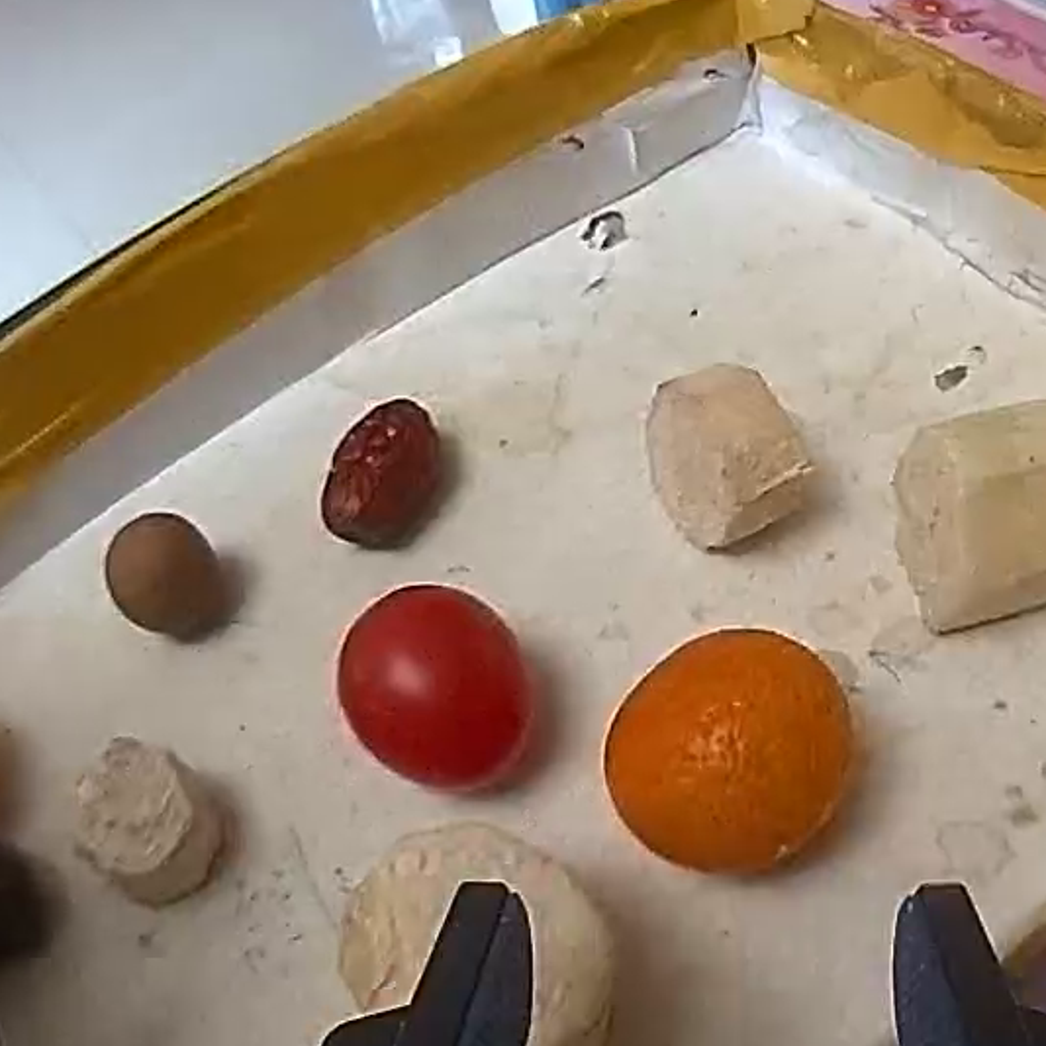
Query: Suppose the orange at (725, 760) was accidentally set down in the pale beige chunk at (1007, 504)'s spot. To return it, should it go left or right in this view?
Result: Left
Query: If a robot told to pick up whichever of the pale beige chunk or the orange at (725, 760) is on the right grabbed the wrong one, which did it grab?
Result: The orange
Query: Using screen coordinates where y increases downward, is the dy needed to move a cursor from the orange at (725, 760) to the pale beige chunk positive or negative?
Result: Negative
